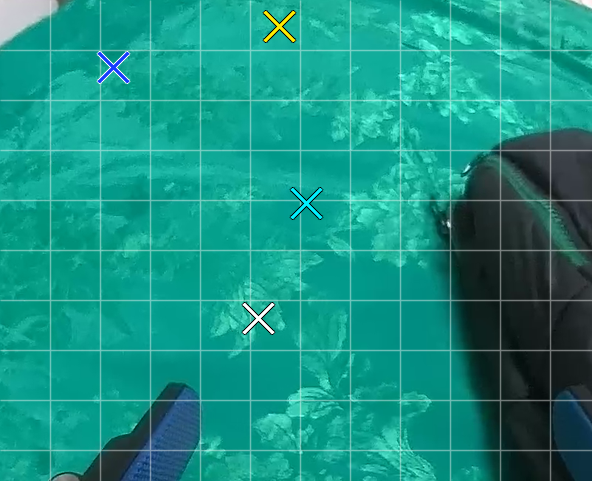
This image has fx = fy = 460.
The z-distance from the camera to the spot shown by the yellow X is 481 millimetres.
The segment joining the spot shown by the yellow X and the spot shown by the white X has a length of 371 millimetres.
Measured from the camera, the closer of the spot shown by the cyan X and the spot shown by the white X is the spot shown by the white X.
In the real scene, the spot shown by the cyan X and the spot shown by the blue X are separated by 268 millimetres, point to point.
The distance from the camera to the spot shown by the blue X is 411 millimetres.
